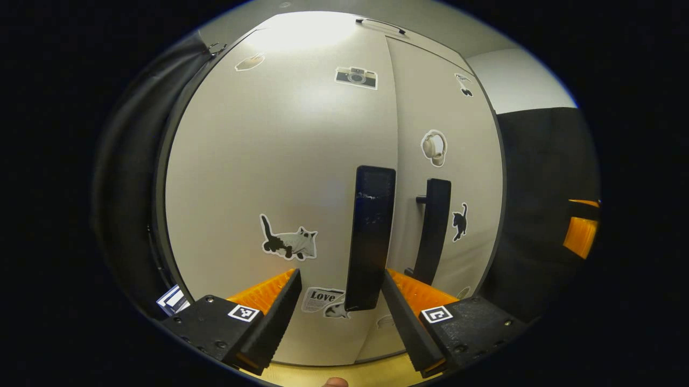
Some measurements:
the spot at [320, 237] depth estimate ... 5.7 in.
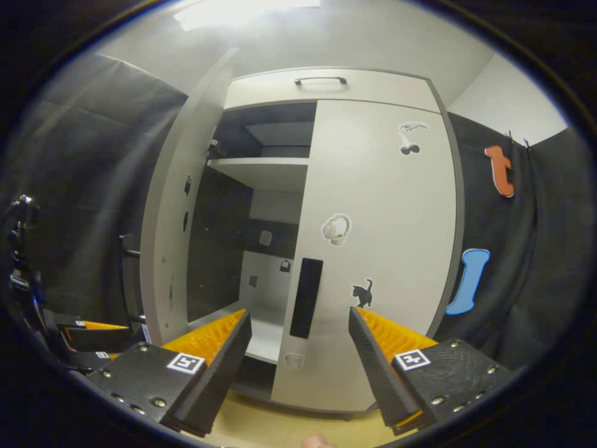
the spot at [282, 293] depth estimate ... 25.9 in.
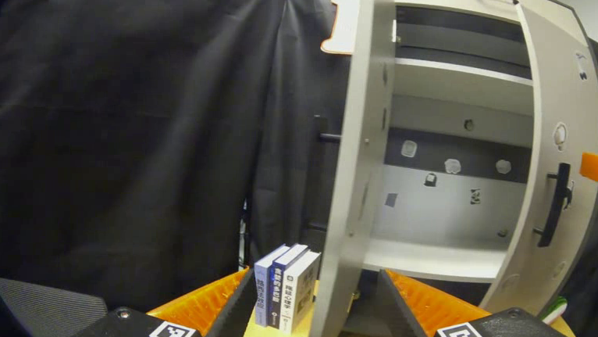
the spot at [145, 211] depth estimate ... 18.7 in.
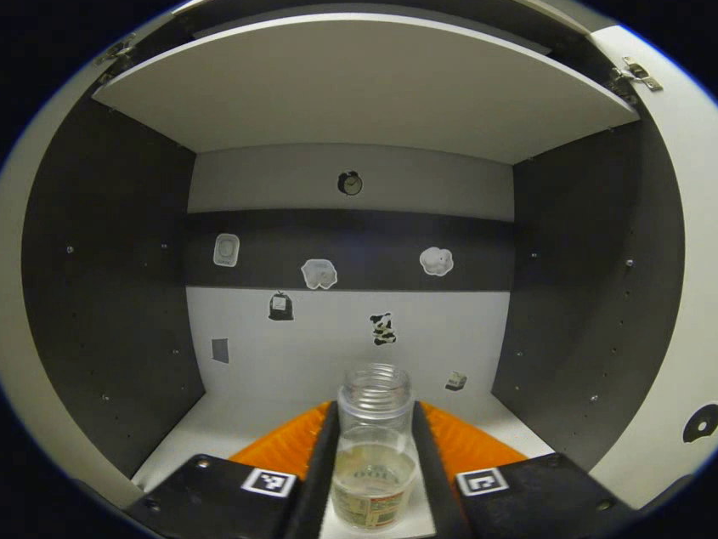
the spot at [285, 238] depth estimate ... 13.2 in.
